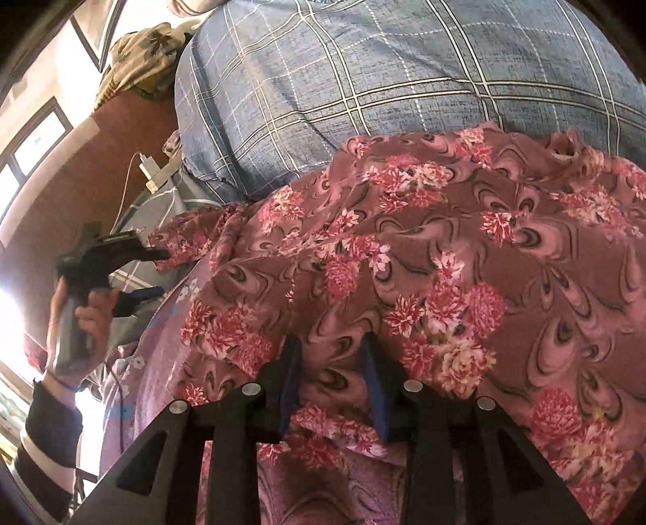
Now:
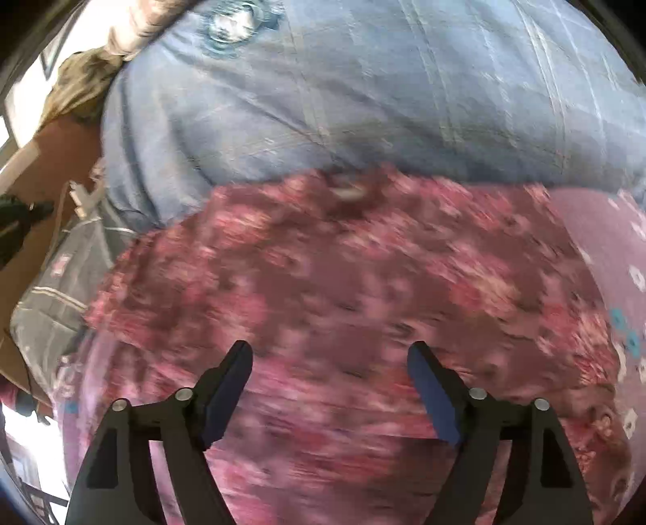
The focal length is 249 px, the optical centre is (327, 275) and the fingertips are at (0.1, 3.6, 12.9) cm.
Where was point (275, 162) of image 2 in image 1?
[421, 114]
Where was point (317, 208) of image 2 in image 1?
[514, 168]
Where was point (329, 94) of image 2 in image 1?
[481, 41]
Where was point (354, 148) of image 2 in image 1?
[518, 106]
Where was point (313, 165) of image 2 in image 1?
[470, 121]
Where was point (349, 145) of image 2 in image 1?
[512, 102]
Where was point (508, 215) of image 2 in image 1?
out of view
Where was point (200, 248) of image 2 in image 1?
[333, 213]
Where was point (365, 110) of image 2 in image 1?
[525, 65]
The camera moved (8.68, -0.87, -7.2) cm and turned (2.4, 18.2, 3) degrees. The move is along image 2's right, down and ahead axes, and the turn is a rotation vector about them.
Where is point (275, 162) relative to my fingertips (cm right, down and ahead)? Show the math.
Match in image 1: (421, 114)
Lens distortion: too large to triangulate
Depth by eye ~ 30.0 cm
Right of the camera ~ -6.9 cm
Down from the camera ~ -15.1 cm
Offset = (right, down, depth) - fingertips = (-6.9, -15.1, 30.0) - (0.1, 3.6, 12.9) = (-7.0, -18.7, 17.1) cm
Between the fingers? no
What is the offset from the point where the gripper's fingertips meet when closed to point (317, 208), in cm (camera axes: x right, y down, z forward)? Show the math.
Match in image 1: (514, 168)
Lens distortion: too large to triangulate
Depth by eye ~ 22.8 cm
Right of the camera ~ -0.9 cm
Down from the camera ~ -6.3 cm
Offset = (right, down, depth) - fingertips = (-0.9, -6.3, 22.8) - (0.1, 3.6, 12.9) = (-1.0, -9.9, 9.9) cm
Between the fingers? no
